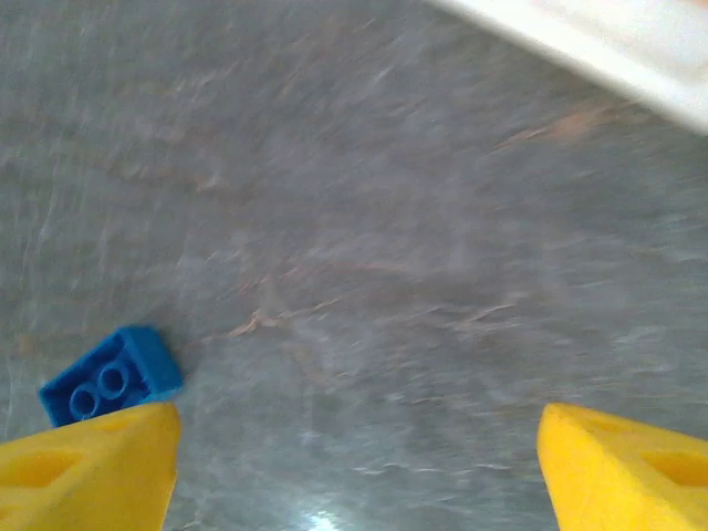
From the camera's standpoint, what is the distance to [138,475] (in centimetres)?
7.7

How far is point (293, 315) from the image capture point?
0.605 ft

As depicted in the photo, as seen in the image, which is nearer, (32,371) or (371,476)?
(371,476)

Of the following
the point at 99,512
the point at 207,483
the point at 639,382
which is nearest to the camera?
the point at 99,512

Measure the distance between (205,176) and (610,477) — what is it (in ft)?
0.618

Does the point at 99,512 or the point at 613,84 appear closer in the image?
the point at 99,512

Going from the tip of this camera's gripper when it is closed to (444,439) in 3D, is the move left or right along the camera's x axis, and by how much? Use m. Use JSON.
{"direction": "right", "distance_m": 0.033}

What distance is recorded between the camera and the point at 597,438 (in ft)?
0.241

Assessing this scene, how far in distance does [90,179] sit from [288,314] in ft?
0.411

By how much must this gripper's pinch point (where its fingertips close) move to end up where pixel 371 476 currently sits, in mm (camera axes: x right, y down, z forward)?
(5, 50, 77)

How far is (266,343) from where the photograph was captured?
0.608 ft

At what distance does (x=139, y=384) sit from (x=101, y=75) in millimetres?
158

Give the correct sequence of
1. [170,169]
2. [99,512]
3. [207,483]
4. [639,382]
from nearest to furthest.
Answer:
1. [99,512]
2. [639,382]
3. [207,483]
4. [170,169]

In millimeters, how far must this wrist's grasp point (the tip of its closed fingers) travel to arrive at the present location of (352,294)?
90

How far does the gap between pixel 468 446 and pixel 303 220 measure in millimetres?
113

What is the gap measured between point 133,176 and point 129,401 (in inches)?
4.15

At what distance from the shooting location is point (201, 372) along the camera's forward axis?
0.623 ft

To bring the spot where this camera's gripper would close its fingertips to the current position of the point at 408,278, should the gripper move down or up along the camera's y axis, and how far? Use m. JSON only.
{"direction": "up", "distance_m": 0.029}

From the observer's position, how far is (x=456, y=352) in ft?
0.555

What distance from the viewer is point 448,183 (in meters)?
0.178

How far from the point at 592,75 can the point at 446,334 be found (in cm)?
11.8

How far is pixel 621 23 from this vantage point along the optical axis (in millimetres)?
134

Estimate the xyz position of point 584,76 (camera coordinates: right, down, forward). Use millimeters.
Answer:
(90, -74, 171)

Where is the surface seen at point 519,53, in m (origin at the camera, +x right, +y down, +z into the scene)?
(0.067, -0.086, 0.178)

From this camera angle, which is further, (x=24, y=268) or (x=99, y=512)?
(x=24, y=268)

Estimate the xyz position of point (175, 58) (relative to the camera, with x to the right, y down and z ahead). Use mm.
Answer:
(-91, -101, 212)

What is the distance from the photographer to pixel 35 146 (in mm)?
223
